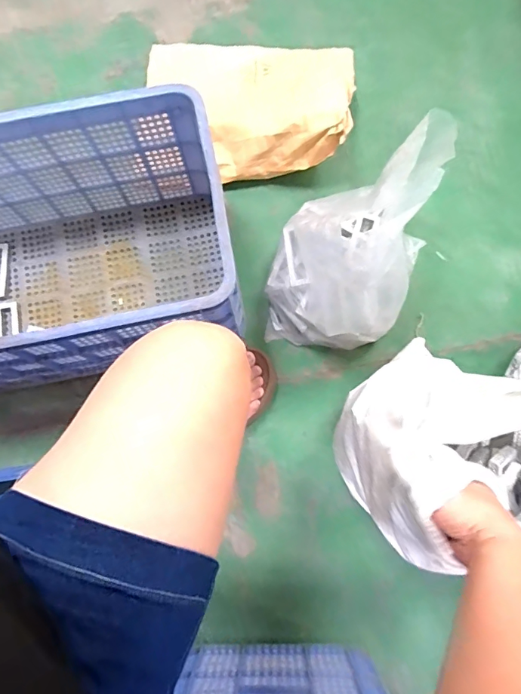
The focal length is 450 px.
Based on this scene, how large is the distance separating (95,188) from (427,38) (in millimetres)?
802

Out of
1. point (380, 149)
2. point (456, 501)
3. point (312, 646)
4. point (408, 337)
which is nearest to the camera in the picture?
point (456, 501)

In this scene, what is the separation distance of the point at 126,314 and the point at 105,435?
273mm

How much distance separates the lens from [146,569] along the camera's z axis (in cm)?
30.9

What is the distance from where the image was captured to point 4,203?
835mm

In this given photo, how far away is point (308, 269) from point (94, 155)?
41.3 centimetres

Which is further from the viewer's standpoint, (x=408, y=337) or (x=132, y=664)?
(x=408, y=337)

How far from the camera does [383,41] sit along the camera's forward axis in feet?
3.29

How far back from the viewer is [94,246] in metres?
0.91

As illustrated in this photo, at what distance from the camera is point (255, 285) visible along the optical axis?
3.002ft

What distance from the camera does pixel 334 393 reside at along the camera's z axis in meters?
0.84

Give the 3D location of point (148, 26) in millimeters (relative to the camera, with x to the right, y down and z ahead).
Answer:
(-258, -739, 1025)

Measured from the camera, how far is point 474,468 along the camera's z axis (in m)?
0.38

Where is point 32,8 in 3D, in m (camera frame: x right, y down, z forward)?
(-0.539, -0.802, 1.054)

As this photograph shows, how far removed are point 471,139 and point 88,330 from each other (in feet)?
2.86

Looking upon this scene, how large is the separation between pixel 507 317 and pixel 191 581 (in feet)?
2.58

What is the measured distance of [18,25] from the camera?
104.9 cm

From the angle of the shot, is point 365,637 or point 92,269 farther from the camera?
point 92,269

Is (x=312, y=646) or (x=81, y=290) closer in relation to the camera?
(x=312, y=646)

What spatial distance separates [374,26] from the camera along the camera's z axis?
3.309ft

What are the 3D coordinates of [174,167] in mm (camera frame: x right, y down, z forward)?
(-160, -335, 833)

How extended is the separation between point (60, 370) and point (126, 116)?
16.98 inches

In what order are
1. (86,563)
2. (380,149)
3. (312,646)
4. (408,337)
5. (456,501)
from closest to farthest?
1. (86,563)
2. (456,501)
3. (312,646)
4. (408,337)
5. (380,149)
